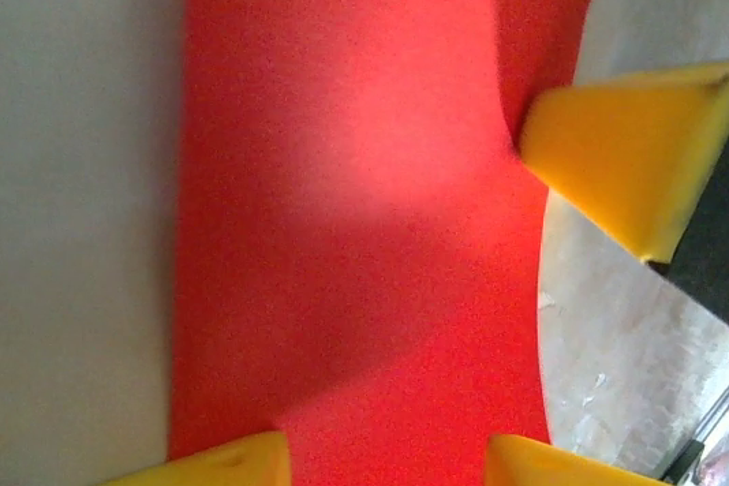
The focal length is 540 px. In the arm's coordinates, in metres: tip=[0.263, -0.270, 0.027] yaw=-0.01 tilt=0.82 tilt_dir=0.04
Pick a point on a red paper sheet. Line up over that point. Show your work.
Red paper sheet: at (363, 205)
Spot straight below the gripper: (350, 434)
Gap right in the picture ≈ 0.008 m
Gap up in the picture ≈ 0.041 m
Picture right, in the arm's axes = (cos(yaw), sin(yaw)) = (cos(-0.01), sin(-0.01)) = (1.000, -0.010)
Picture up, in the arm's axes = (-sin(yaw), cos(yaw)) = (0.010, 1.000)
Move = gap right * picture right + gap up * picture up = 0.008 * (1.000, -0.010) + 0.041 * (0.010, 1.000) = (0.008, 0.041) m
Target = tip + move = (0.263, -0.270) + (0.008, 0.041) = (0.271, -0.229) m
Distance to move = sqrt(0.008^2 + 0.041^2) = 0.042 m
Already lined up (within 0.02 m)? 0.042 >= 0.02, so no
